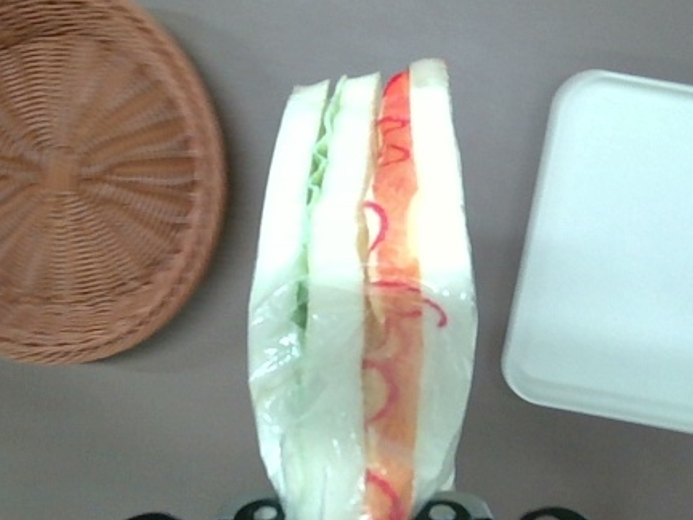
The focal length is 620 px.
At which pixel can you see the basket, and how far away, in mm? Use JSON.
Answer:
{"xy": [44, 159], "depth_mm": 528}

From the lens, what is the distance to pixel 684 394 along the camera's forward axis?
1.558 feet

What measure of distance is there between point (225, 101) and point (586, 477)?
42.6cm

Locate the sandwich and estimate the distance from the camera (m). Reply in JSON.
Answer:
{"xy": [368, 353], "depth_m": 0.122}

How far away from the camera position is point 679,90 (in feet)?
1.460

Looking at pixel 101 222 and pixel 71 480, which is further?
pixel 71 480

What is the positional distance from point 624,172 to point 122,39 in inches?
15.48

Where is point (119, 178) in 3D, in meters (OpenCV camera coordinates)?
(-0.180, -0.065, 0.518)

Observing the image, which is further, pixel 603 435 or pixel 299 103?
pixel 603 435

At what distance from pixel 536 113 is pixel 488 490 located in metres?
0.313

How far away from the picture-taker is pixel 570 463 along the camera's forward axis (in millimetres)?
500

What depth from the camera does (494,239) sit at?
1.597ft

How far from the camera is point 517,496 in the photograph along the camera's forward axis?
51.2cm

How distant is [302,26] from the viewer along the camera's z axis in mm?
490

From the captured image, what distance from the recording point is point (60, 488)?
22.90 inches

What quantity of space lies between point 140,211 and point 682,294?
17.21 inches

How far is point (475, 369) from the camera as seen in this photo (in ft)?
1.652

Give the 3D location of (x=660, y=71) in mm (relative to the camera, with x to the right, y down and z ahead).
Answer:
(237, -143, 449)

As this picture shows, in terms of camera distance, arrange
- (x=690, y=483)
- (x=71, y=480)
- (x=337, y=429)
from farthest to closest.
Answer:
(x=71, y=480), (x=690, y=483), (x=337, y=429)
